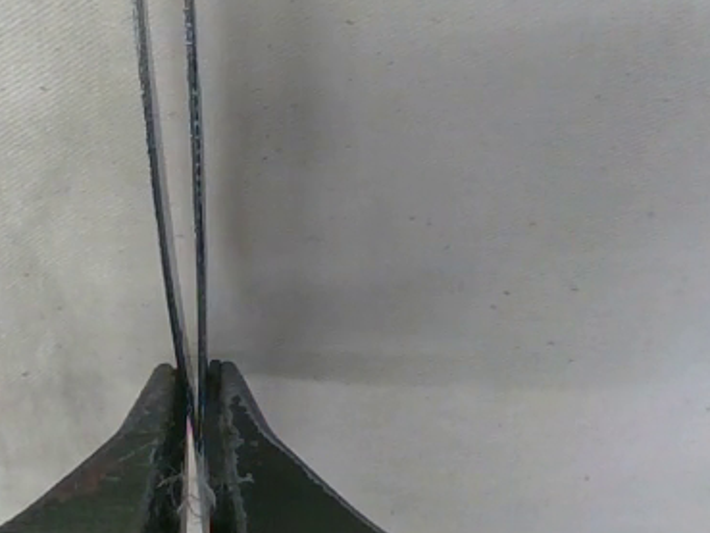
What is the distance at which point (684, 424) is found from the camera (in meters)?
0.178

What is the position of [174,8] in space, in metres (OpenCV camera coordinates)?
(-0.026, -0.037, 0.116)

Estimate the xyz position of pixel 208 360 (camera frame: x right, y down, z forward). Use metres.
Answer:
(-0.027, 0.017, 0.150)

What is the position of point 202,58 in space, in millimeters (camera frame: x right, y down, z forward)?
(-23, -31, 120)

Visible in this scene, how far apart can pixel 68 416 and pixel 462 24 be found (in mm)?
99

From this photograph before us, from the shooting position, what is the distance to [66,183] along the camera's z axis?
12.7cm

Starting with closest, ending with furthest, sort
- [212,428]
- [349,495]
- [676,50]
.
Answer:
[212,428] < [676,50] < [349,495]

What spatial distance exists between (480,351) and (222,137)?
64 mm

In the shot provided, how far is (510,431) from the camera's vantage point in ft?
0.566

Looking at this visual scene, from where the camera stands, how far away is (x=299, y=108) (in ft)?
0.417

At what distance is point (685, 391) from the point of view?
0.567 ft

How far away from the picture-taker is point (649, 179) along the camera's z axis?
0.145 meters

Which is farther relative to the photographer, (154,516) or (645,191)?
(645,191)

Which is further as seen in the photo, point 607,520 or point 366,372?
point 607,520

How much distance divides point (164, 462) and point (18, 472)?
0.261ft

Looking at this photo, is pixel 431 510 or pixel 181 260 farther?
pixel 431 510

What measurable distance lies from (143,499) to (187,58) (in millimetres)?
66

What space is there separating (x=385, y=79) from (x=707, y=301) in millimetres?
75

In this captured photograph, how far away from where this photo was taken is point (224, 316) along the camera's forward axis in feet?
0.479

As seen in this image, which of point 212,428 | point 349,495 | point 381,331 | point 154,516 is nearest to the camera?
point 154,516

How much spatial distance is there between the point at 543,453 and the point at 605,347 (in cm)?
2.8

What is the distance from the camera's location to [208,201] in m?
0.133

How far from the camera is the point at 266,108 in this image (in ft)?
0.414
